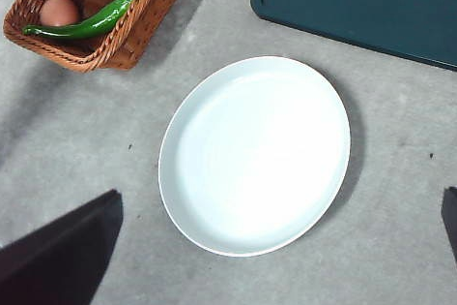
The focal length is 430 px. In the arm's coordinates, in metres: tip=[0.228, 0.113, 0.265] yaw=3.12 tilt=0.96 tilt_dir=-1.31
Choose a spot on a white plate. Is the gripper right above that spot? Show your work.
White plate: at (253, 157)
Spot straight below the gripper: (406, 299)
Error right in the picture: about -0.120 m
Error up in the picture: about 0.121 m
Picture right, in the arm's axes = (cos(yaw), sin(yaw)) = (cos(3.12), sin(3.12)) = (-1.000, 0.022)
Picture up, in the arm's axes = (-sin(yaw), cos(yaw)) = (-0.022, -1.000)
Move = error right * picture right + error up * picture up = -0.120 * (-1.000, 0.022) + 0.121 * (-0.022, -1.000) = (0.117, -0.124) m
Target = tip + move = (0.228, 0.113) + (0.117, -0.124) = (0.345, -0.011) m
Length of the move = sqrt(0.117^2 + (-0.124)^2) = 0.170 m
Lined up (within 0.02 m)? 0.170 >= 0.02, so no
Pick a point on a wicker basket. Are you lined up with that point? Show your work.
Wicker basket: at (118, 49)
Spot straight below the gripper: (406, 299)
Error right in the picture: about -0.256 m
Error up in the picture: about 0.242 m
Picture right, in the arm's axes = (cos(yaw), sin(yaw)) = (cos(3.12), sin(3.12)) = (-1.000, 0.022)
Picture up, in the arm's axes = (-sin(yaw), cos(yaw)) = (-0.022, -1.000)
Move = error right * picture right + error up * picture up = -0.256 * (-1.000, 0.022) + 0.242 * (-0.022, -1.000) = (0.251, -0.248) m
Target = tip + move = (0.228, 0.113) + (0.251, -0.248) = (0.479, -0.135) m
Length of the move = sqrt(0.251^2 + (-0.248)^2) = 0.353 m
Lined up (within 0.02 m)? 0.353 >= 0.02, so no
